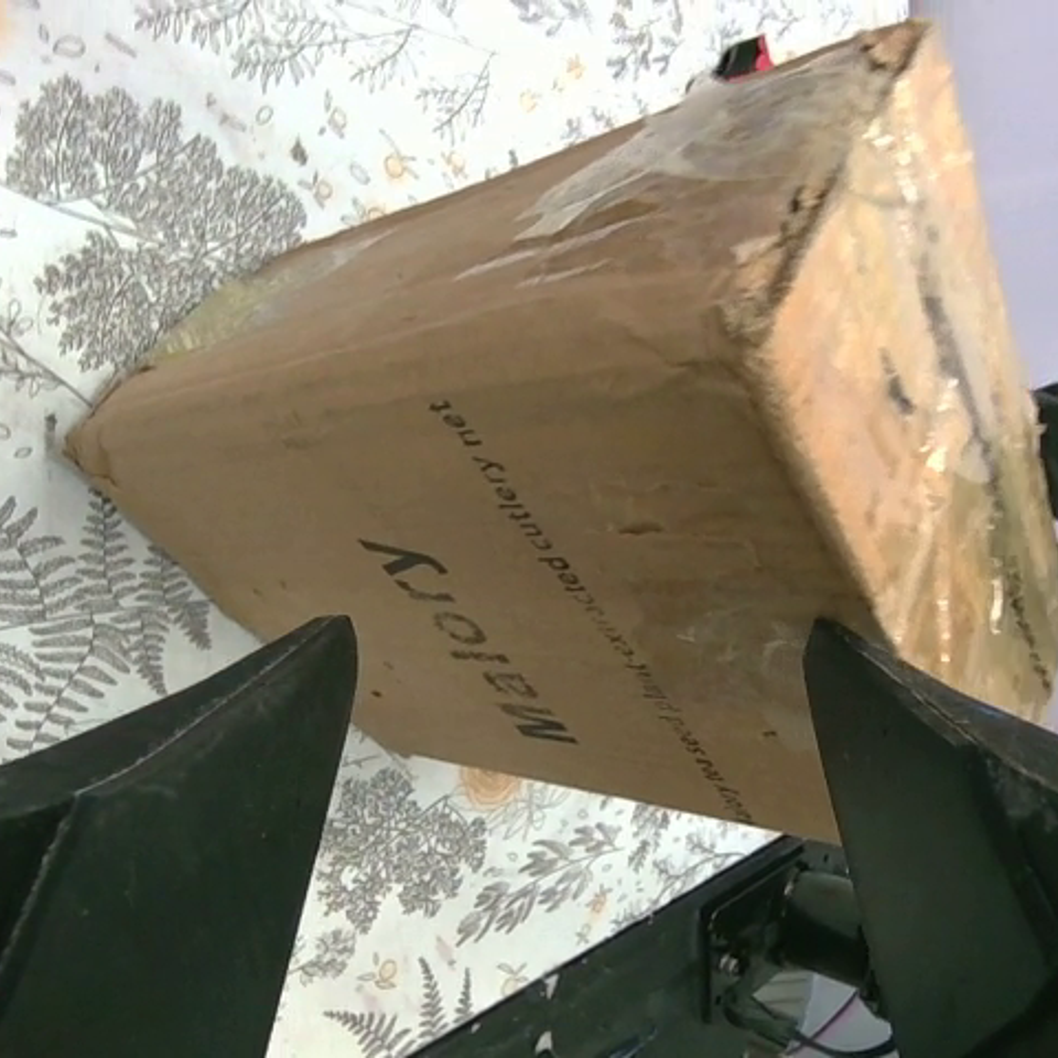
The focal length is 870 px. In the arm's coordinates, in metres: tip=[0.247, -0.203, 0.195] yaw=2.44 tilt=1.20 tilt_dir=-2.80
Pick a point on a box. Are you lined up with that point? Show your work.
Box: at (565, 441)
Where the gripper would land if lowered vertically: (127, 615)
Gap right in the picture ≈ -0.019 m (measured parallel to the ground, though from here the point appears right of the landing spot)
Gap up in the picture ≈ 0.031 m
Picture right, in the arm's axes = (cos(yaw), sin(yaw)) = (cos(2.44), sin(2.44)) = (-0.764, 0.645)
Picture up, in the arm's axes = (-sin(yaw), cos(yaw)) = (-0.645, -0.764)
Move = gap right × picture right + gap up × picture up = -0.019 × (-0.764, 0.645) + 0.031 × (-0.645, -0.764) = (-0.005, -0.036) m
Goal = tip + move = (0.247, -0.203) + (-0.005, -0.036) = (0.242, -0.239) m
Distance to move = √((-0.005)² + (-0.036)²) = 0.036 m
Lined up (within 0.02 m)? 0.036 ≥ 0.02, so no
